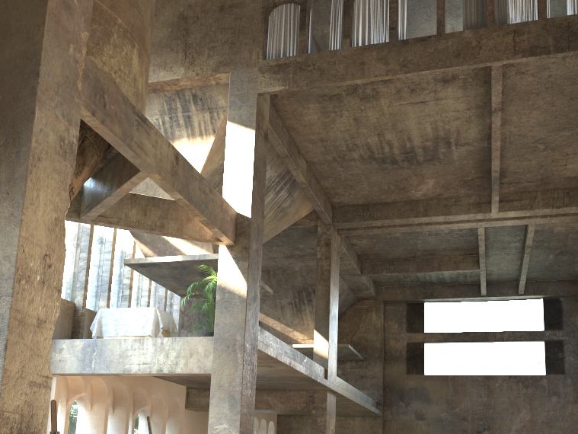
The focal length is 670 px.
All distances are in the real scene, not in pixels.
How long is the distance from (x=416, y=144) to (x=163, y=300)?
800cm

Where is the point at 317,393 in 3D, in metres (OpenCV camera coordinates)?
(0.83, 4.96, 18.48)

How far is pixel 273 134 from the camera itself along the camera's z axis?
50.1ft

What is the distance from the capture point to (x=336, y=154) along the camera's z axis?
17.3 metres

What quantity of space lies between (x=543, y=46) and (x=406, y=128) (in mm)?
4102

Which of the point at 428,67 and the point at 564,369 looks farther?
the point at 564,369

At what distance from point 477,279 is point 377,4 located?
1573 centimetres

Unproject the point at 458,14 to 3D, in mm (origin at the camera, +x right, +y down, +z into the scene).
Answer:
(4498, -5282, 19024)

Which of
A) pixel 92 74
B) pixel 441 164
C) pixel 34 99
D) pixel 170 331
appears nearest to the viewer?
pixel 34 99

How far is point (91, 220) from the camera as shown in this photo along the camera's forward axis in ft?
38.3

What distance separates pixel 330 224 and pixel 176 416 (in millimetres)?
7244

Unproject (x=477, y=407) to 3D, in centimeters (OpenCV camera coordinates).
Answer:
(756, 755, 2596)

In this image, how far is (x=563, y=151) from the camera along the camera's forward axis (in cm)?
1670

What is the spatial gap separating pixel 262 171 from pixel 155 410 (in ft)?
26.0

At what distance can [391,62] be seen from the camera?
13.1 m

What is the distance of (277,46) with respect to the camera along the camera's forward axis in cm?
1430

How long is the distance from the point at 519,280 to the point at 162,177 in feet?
62.6

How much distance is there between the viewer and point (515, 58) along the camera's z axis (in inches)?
487

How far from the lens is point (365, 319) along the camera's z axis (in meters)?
28.2

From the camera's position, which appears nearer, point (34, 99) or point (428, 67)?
point (34, 99)

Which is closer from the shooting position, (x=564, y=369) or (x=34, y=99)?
(x=34, y=99)

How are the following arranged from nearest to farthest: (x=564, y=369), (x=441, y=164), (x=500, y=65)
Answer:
(x=500, y=65), (x=441, y=164), (x=564, y=369)

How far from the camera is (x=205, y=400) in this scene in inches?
762
